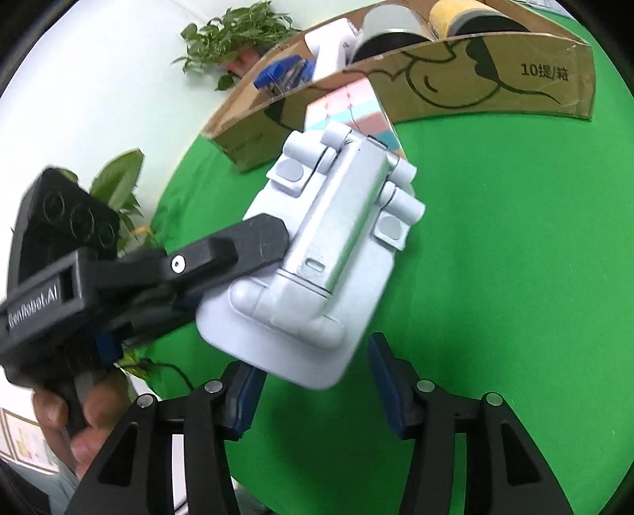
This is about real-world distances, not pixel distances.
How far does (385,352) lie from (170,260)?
9.0 cm

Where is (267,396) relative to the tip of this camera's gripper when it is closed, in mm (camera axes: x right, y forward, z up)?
(-39, 32, -53)

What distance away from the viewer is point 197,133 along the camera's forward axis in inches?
29.71

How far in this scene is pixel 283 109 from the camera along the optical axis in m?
0.197

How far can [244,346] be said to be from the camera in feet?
0.272

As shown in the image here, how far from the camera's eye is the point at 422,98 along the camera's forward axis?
0.492ft

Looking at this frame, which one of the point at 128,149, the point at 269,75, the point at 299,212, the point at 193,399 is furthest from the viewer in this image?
the point at 128,149

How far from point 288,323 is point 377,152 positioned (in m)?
0.077

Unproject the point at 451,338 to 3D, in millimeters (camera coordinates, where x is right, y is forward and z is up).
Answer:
(69, 112, -34)

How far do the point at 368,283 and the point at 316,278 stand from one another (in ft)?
0.088

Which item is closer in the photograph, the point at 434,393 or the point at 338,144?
the point at 434,393

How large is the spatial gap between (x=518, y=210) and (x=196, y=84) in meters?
1.104

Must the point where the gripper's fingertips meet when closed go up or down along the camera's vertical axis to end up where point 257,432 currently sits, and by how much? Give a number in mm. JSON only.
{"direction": "down", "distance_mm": 84}

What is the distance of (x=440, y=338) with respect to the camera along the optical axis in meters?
0.115

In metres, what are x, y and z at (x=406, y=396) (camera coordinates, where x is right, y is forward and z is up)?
(0.028, 0.069, -0.039)

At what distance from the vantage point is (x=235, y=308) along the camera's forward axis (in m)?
0.080

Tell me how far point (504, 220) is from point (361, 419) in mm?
142

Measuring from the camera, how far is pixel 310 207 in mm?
90

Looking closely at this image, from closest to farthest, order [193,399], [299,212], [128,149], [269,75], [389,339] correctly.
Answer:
[193,399] < [299,212] < [389,339] < [269,75] < [128,149]

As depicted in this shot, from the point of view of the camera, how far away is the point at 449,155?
14.5cm

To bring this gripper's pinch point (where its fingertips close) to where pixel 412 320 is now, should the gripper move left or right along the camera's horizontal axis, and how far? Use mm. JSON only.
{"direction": "right", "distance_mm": 50}

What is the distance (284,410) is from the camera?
15.0 centimetres

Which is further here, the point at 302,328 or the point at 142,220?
the point at 142,220

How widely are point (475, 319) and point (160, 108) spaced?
1.046 meters

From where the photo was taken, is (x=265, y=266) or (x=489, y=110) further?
(x=489, y=110)

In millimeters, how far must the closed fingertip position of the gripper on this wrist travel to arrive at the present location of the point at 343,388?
34

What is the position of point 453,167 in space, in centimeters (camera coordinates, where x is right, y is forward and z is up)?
(9.3, 14.1, 7.4)
